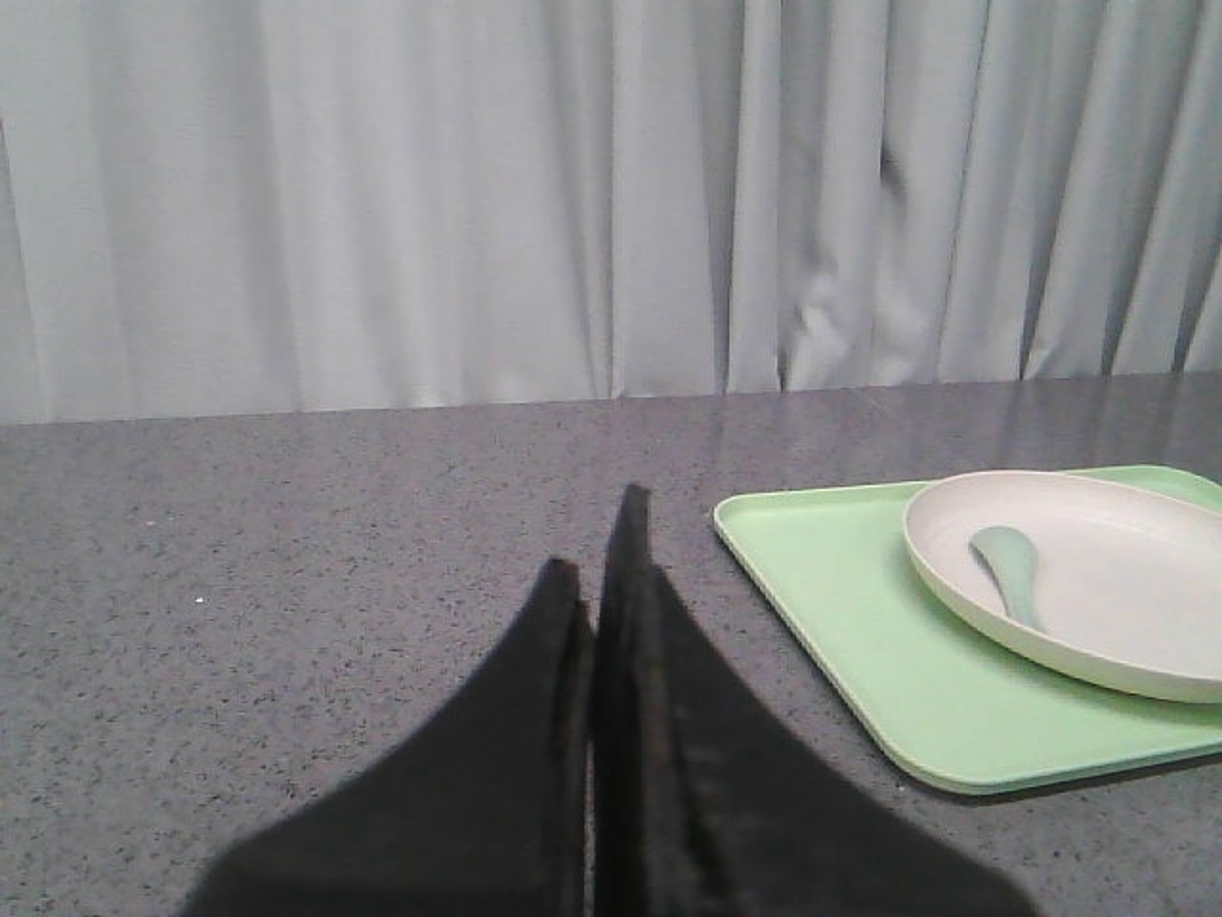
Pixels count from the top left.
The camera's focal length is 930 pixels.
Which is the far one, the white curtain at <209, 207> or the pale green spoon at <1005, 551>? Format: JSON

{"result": "white curtain"}

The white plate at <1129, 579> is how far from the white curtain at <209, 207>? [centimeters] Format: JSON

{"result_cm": 66.3}

